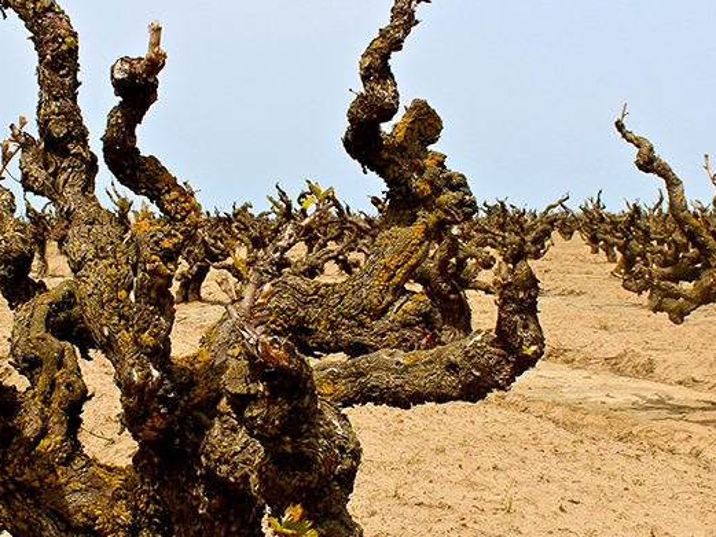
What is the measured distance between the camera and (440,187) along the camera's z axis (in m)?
6.98

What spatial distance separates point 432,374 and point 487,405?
11.6 m

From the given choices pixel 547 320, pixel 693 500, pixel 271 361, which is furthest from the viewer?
pixel 547 320

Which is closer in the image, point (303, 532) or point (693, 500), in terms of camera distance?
point (303, 532)

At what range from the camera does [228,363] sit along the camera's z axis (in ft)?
18.5

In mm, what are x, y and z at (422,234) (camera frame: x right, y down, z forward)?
(384, -203, 6845)

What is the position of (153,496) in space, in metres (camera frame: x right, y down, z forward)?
(-1.16, 1.30, 6.12)

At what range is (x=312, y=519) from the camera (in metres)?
5.83

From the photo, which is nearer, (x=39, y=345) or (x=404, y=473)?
(x=39, y=345)

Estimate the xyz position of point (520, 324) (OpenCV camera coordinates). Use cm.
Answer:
(83, 30, 584)

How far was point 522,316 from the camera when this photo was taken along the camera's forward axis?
19.1 feet

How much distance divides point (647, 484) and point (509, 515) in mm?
2150

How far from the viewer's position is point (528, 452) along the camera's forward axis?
1376 cm

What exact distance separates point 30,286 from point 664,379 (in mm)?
15841

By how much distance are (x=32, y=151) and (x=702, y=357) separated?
1756cm

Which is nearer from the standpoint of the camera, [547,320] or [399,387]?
[399,387]

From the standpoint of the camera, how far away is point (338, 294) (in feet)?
22.3

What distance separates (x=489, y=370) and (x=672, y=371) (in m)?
16.0

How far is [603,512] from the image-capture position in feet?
36.2

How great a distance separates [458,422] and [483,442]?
4.55 feet

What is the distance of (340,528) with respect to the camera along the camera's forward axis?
5844 millimetres

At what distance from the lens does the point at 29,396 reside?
20.2 feet

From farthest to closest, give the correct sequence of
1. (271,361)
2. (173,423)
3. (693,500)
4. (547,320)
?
(547,320) > (693,500) > (173,423) > (271,361)
